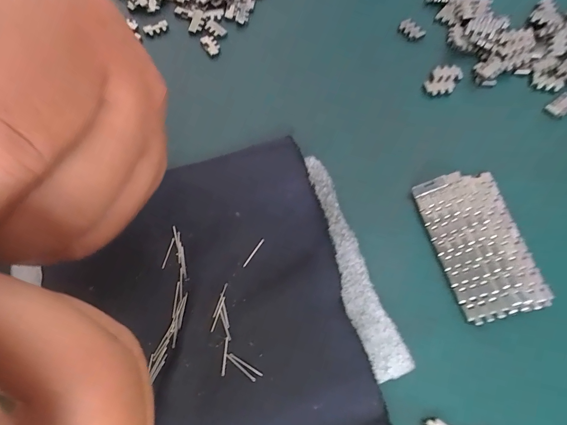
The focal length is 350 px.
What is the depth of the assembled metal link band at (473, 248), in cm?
20.5
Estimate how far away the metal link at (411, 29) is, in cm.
27.2
